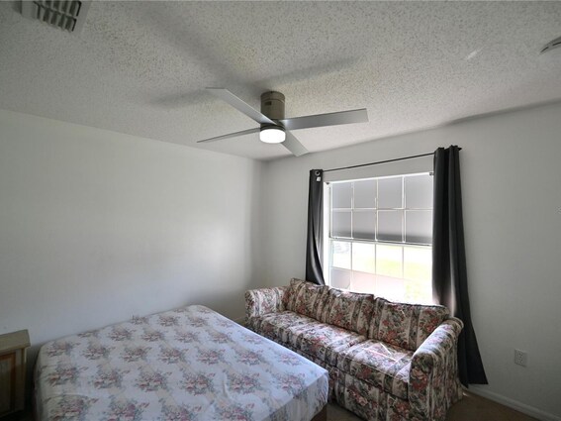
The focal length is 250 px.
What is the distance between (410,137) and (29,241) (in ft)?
12.7

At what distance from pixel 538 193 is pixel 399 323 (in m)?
1.57

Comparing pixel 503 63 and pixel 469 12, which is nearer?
pixel 469 12

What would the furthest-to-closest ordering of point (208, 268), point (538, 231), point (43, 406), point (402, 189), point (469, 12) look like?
point (208, 268), point (402, 189), point (538, 231), point (43, 406), point (469, 12)

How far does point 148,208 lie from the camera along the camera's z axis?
9.80 ft

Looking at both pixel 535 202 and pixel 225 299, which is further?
pixel 225 299

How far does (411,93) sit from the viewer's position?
1.88 meters

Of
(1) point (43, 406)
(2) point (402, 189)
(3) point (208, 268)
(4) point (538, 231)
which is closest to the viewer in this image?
(1) point (43, 406)

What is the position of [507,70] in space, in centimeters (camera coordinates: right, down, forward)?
(140, -86, 158)

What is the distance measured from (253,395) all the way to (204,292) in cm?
214

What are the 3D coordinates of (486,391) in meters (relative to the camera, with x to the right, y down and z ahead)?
(1.80, 1.58, 2.23)

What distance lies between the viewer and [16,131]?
2212mm

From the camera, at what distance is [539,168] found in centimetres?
208

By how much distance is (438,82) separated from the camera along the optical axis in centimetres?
172

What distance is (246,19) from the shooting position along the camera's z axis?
119 centimetres

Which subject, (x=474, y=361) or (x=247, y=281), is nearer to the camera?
(x=474, y=361)

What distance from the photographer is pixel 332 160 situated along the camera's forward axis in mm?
3412

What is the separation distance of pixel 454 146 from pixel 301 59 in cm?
181

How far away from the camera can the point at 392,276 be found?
2.93 meters

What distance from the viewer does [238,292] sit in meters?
3.85

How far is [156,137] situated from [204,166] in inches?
28.5

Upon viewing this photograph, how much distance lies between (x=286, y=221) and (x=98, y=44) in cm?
299

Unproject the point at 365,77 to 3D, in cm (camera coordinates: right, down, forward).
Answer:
(56, -87, 166)
